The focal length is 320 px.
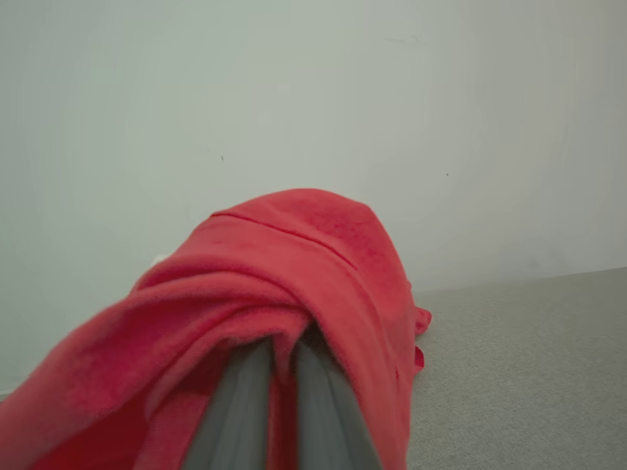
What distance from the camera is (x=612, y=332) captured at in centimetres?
43.3

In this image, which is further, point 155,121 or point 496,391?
point 155,121

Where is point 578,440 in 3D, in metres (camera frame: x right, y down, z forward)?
(0.231, 0.178, 0.269)

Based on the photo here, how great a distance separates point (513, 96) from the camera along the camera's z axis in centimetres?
81.9

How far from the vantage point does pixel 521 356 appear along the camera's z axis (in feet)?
1.277

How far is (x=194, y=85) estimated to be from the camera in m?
0.637

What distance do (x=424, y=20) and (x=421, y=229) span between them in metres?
0.462

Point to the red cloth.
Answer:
(277, 281)

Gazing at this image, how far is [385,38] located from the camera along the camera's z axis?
0.711m

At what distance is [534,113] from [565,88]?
0.350 ft

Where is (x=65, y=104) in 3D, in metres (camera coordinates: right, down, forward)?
(-0.471, -0.249, 0.581)

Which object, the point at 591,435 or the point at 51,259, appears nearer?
the point at 591,435

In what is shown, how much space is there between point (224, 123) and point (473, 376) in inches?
24.31

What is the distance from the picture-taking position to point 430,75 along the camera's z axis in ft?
2.479

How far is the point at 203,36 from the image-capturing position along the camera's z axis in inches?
24.44

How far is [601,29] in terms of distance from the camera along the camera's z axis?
0.838 m

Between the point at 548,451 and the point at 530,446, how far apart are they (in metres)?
0.014

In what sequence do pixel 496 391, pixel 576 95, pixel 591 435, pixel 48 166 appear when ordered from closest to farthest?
pixel 591 435 < pixel 496 391 < pixel 48 166 < pixel 576 95
